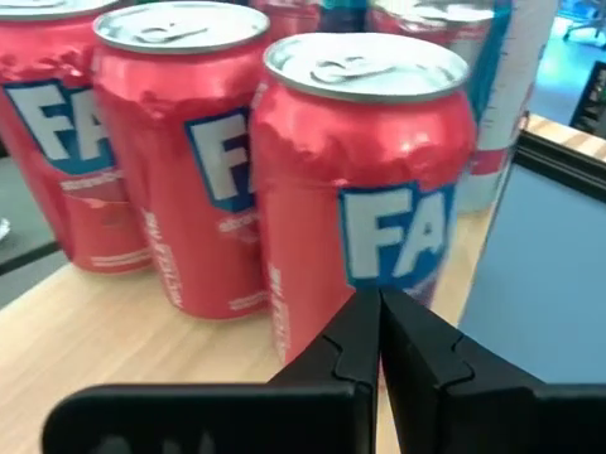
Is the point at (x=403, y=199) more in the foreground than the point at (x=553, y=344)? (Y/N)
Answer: Y.
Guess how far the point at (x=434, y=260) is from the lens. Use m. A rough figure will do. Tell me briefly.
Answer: 0.13 meters.
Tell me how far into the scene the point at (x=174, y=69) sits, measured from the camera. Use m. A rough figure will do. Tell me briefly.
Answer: Depth: 0.13 meters.
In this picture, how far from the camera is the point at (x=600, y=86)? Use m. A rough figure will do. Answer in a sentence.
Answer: It's about 1.87 meters away.
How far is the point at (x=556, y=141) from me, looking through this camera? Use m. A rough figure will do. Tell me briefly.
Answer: 0.59 meters.
